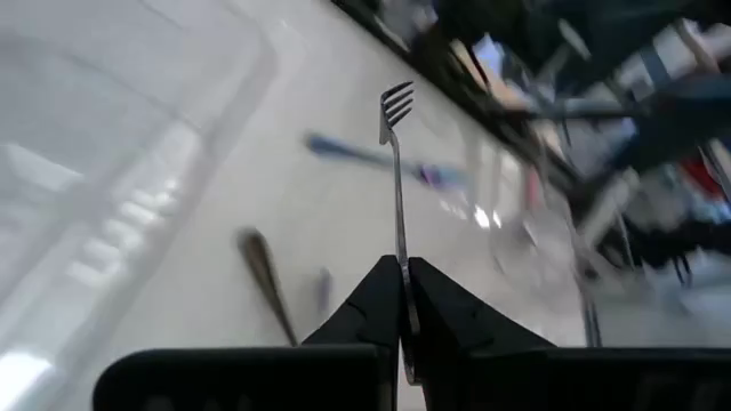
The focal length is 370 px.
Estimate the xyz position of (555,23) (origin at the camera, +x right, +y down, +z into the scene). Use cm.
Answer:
(23.1, -22.9, 45.2)

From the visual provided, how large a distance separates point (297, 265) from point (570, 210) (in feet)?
1.836

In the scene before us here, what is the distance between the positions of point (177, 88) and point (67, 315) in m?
0.178

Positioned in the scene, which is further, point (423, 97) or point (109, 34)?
point (423, 97)

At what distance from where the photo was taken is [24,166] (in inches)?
8.06

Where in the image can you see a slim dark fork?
(395,195)

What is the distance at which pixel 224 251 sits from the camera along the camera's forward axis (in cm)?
26.4

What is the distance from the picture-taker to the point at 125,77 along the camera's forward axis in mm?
263

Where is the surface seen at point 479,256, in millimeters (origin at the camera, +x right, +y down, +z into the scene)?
(144, 62, 482)

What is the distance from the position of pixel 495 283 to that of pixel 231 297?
13.65 inches

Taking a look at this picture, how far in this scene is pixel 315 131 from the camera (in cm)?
37.2

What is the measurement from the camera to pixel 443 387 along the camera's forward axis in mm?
70

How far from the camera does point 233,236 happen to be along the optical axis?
0.272 metres

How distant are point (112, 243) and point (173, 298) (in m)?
0.048

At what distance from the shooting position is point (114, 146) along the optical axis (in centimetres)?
24.0

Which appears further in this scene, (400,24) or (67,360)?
(400,24)

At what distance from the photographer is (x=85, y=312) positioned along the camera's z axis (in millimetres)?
198

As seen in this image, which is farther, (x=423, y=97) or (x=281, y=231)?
(x=423, y=97)
